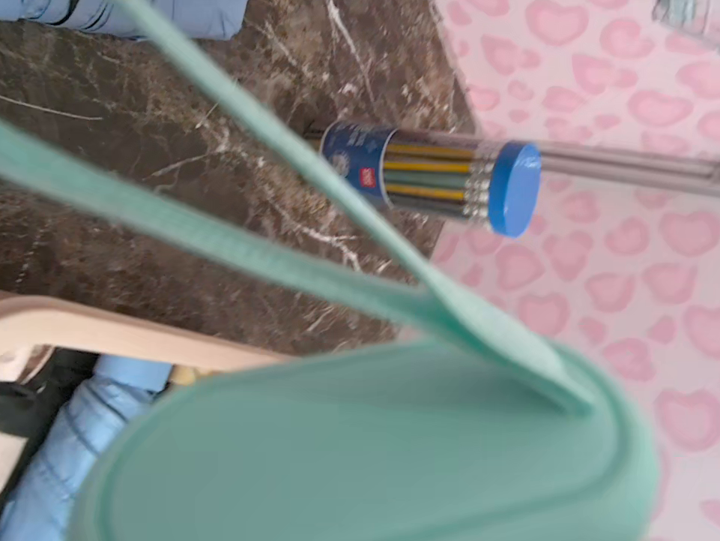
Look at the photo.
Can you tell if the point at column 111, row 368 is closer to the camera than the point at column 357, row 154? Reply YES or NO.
YES
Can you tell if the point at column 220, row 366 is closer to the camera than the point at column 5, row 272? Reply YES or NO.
YES
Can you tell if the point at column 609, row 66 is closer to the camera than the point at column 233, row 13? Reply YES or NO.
NO
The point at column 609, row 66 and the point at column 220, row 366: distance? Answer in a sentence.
My estimate is 58.7 centimetres.
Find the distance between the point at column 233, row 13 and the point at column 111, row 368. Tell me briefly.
roughly 22.0 centimetres
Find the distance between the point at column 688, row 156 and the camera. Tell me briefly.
Roughly 68.4 centimetres from the viewpoint.
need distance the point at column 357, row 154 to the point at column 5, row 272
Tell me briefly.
About 25.6 centimetres, straight-line.
